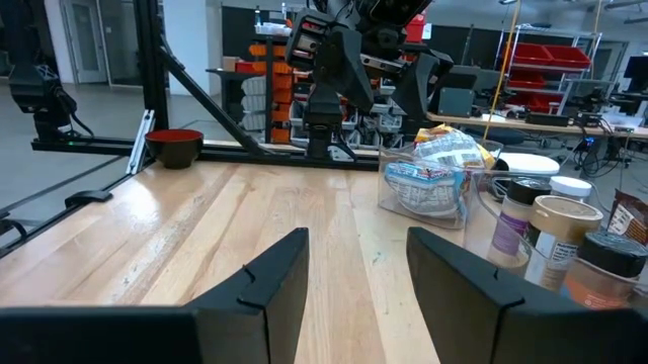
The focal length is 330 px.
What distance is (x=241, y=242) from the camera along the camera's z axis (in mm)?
437

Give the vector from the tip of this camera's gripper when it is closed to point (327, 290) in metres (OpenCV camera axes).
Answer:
(-0.010, 0.098, 0.252)

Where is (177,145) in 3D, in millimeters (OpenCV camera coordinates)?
(-296, -79, 649)

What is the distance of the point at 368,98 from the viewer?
0.943 ft

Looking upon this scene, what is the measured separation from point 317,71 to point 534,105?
5.499 meters

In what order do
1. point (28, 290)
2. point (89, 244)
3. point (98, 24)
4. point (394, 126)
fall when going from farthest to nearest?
1. point (98, 24)
2. point (394, 126)
3. point (89, 244)
4. point (28, 290)

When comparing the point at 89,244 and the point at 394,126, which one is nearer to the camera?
the point at 89,244

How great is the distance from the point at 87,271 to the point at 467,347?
0.413 m

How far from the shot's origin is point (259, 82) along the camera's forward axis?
2797 millimetres

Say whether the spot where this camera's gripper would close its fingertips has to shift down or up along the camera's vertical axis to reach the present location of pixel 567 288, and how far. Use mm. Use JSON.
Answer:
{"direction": "down", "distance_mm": 79}

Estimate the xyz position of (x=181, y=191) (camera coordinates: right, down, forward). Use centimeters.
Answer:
(-25.7, 1.2, 57.9)

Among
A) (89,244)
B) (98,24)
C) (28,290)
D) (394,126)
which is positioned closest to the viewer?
(28,290)

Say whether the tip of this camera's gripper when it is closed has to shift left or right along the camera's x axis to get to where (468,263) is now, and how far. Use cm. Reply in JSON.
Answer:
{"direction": "right", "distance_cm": 2.3}

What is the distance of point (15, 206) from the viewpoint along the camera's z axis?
2.081m

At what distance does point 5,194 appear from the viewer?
2353mm

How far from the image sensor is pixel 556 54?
15.714 feet

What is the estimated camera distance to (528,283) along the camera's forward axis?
0.067 meters

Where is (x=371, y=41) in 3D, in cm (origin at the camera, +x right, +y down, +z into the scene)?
(4.5, -14.5, 33.1)

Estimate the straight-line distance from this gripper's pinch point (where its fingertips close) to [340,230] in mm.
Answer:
386

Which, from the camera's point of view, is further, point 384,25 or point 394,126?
point 394,126

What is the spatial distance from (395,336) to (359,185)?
393 mm

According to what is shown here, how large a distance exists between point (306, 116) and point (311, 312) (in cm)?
48.1

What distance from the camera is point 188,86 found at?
2.261 ft

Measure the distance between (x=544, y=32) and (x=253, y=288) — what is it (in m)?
6.267

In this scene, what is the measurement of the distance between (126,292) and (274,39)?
8.526 ft

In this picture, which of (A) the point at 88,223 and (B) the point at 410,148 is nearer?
(A) the point at 88,223

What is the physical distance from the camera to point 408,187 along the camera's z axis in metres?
0.524
